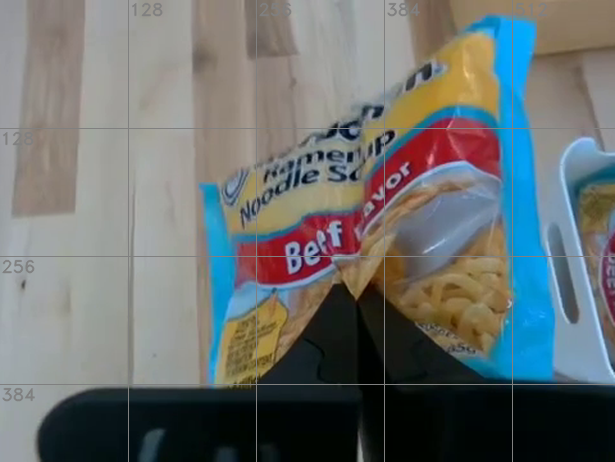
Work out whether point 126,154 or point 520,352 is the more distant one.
It would be point 126,154.
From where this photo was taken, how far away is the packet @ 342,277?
It's about 10.4 cm away.
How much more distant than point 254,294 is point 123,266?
About 16.2 cm.
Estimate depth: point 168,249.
29.1 cm or so.
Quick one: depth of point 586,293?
I'd say 20.6 cm.
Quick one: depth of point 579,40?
Roughly 31.2 cm.
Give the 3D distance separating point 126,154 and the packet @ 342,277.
I get 26.0 cm.
